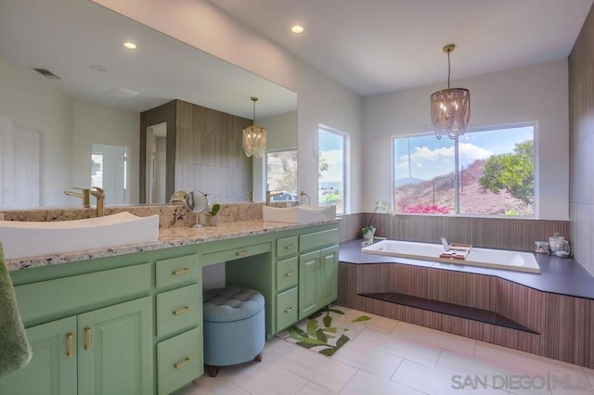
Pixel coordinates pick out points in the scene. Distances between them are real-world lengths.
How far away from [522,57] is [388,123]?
1662mm

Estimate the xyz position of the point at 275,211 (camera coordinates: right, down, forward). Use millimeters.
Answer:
(-194, 128, 2637)

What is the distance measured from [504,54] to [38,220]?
13.9 ft

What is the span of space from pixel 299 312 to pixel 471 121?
3231mm

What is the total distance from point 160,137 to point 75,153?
522 mm

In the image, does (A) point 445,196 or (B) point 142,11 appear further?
(A) point 445,196

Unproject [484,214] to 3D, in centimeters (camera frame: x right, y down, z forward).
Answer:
(240, 22, 378)

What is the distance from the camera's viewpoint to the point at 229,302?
1933 millimetres

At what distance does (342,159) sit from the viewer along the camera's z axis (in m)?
4.29

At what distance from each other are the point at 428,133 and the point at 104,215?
3.93m

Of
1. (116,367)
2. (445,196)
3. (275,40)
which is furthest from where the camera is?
(445,196)

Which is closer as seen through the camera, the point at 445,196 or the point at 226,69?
the point at 226,69

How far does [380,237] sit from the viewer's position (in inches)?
170

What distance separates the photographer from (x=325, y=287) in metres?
2.74

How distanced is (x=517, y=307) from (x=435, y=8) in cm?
243

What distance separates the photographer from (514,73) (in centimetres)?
354

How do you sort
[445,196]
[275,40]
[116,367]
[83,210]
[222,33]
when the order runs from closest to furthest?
[116,367] → [83,210] → [222,33] → [275,40] → [445,196]

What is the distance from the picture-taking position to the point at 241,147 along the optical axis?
107 inches

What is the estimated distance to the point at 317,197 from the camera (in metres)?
3.58

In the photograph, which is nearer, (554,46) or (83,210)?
(83,210)

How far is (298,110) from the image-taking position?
3203mm

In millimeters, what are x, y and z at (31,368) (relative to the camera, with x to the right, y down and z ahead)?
(-998, 643, 1113)

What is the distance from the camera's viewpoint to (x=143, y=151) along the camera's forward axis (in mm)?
2010
